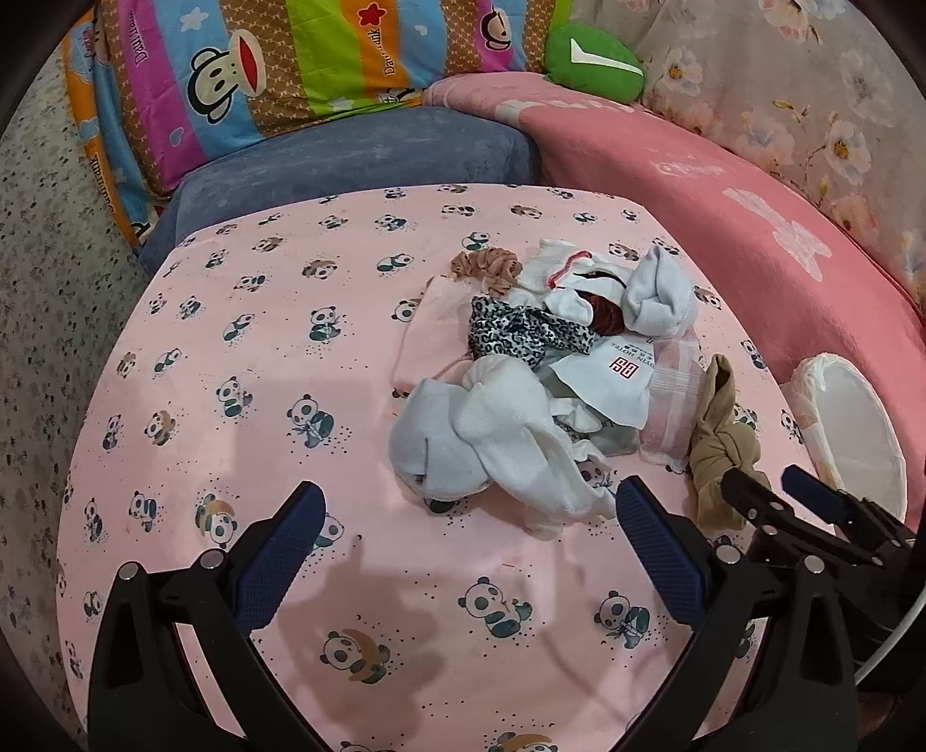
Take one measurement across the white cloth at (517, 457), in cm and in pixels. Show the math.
Physical size ≈ 3.6 cm
Opposite edges: (489, 476), (561, 428)
Size in pixels = √((561 − 489)² + (476 − 428)²) = 87 px
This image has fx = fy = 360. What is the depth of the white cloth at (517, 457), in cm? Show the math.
Distance = focal length × physical size ÷ size in pixels = 360 × 3.6 ÷ 87 = 14.9 cm
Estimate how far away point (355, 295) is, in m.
0.267
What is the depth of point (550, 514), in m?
0.146
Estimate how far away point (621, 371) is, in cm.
20.5
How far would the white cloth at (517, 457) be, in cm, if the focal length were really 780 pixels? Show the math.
Distance = focal length × physical size ÷ size in pixels = 780 × 3.6 ÷ 87 = 32.3 cm
